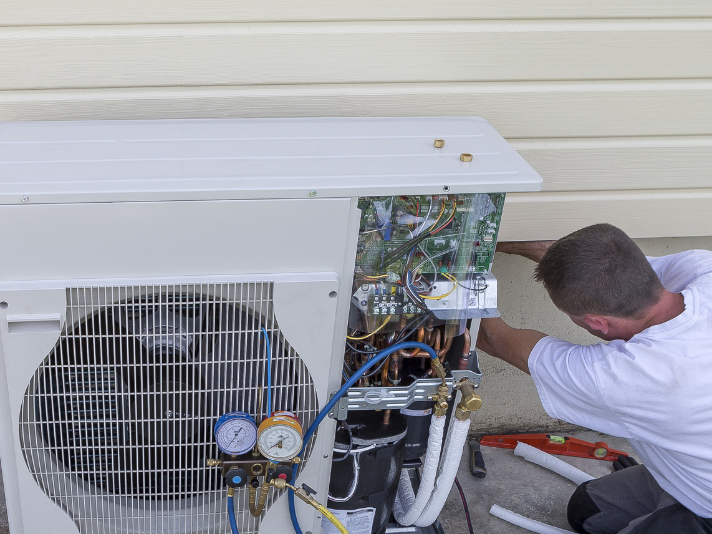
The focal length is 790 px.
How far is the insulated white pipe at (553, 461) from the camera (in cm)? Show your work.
Opposite edges: (515, 445), (589, 481)
Physical span ≈ 29.1 cm
Span in the image = sqrt((589 - 515)^2 + (481 - 445)^2) = 82 px
Distance = focal length * physical span / span in the image = 790 * 29.1 / 82 = 280.4 cm
